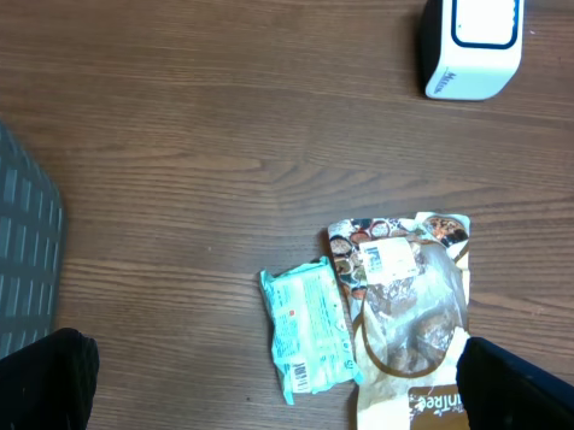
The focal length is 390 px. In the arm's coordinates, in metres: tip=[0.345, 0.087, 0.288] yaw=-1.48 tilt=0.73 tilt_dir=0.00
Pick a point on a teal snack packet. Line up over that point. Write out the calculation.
Teal snack packet: pixel (312, 355)
Going straight down, the gripper lands at: (245, 330)
Error right in the picture ≈ 0.062 m
Error up in the picture ≈ -0.022 m
Picture right, in the arm's axes = (cos(yaw), sin(yaw)) = (cos(-1.48), sin(-1.48)) = (0.091, -0.996)
Picture up, in the arm's axes = (-sin(yaw), cos(yaw)) = (0.996, 0.091)
Move = error right · picture right + error up · picture up = 0.062 · (0.091, -0.996) + (-0.022) · (0.996, 0.091) = (-0.016, -0.064) m
New position = tip + move = (0.345, 0.087) + (-0.016, -0.064) = (0.329, 0.023) m
Distance to move = √((-0.016)² + (-0.064)²) = 0.066 m
Already lined up (within 0.02 m)? 0.066 ≥ 0.02, so no
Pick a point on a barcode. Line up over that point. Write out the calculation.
Barcode: pixel (374, 265)
Going straight down, the gripper lands at: (245, 330)
Error right in the picture ≈ 0.120 m
Error up in the picture ≈ 0.060 m
Picture right, in the arm's axes = (cos(yaw), sin(yaw)) = (cos(-1.48), sin(-1.48)) = (0.091, -0.996)
Picture up, in the arm's axes = (-sin(yaw), cos(yaw)) = (0.996, 0.091)
Move = error right · picture right + error up · picture up = 0.120 · (0.091, -0.996) + 0.060 · (0.996, 0.091) = (0.071, -0.114) m
New position = tip + move = (0.345, 0.087) + (0.071, -0.114) = (0.416, -0.027) m
Distance to move = √(0.071² + (-0.114)²) = 0.134 m
Already lined up (within 0.02 m)? 0.134 ≥ 0.02, so no
